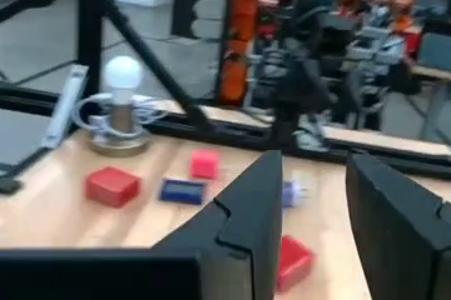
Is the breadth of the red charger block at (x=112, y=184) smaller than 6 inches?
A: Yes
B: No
A
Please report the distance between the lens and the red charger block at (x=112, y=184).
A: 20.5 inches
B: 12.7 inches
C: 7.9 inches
A
